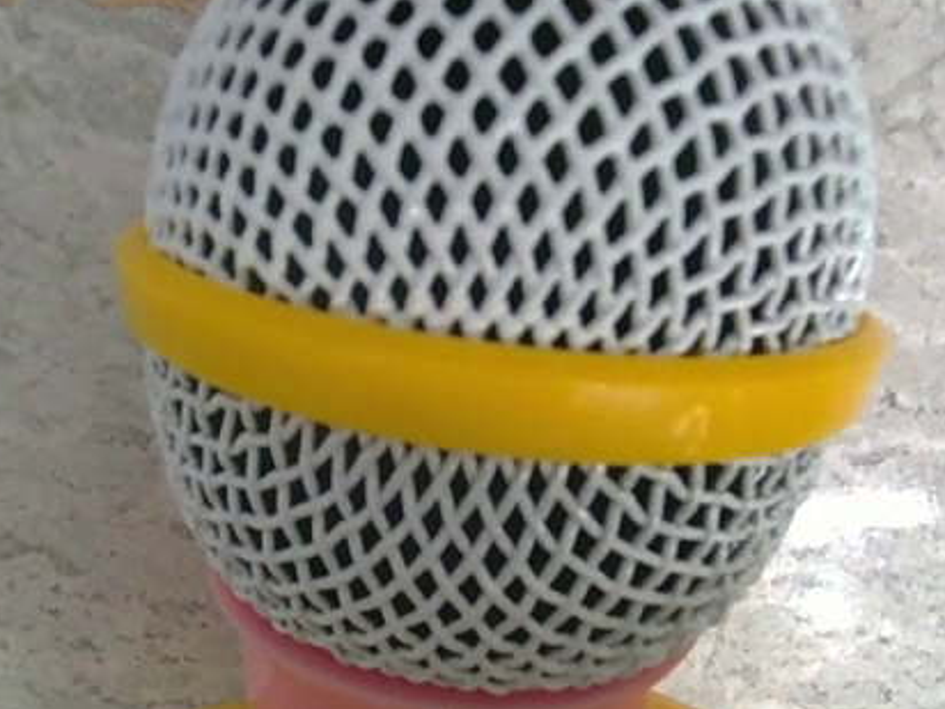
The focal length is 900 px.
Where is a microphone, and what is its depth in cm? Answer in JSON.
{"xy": [498, 260], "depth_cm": 4.8}
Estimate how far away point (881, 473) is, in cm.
10.3
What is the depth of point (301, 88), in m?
0.049
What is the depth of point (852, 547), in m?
0.105
